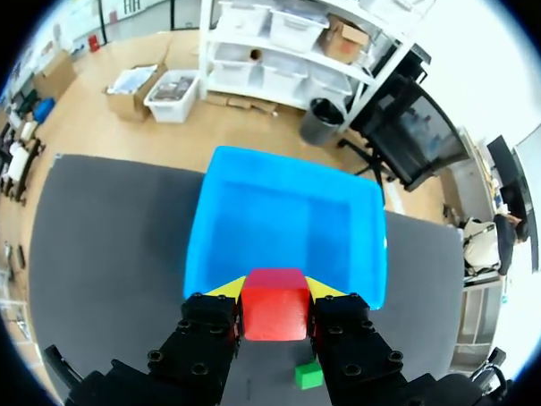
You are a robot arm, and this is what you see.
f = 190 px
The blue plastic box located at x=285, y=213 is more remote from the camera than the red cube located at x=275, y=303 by 7.0in.
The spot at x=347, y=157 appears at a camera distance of 52.4in.
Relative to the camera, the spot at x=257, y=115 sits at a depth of 50.4in.
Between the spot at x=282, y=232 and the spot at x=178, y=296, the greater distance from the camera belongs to the spot at x=282, y=232.
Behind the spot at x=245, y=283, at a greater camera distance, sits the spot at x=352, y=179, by 5.3in.
